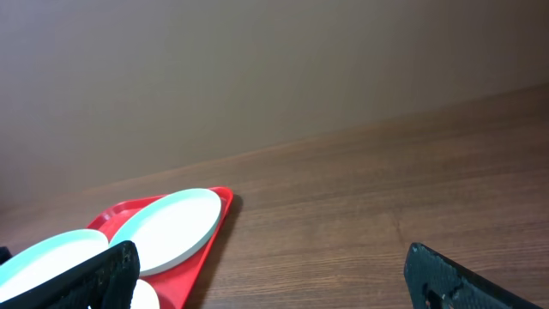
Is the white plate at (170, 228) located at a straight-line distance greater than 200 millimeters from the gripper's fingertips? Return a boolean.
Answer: true
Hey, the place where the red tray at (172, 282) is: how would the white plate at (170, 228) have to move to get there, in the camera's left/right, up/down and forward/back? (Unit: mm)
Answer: right: 42 millimeters; down: 40 millimeters; back: 106 millimeters
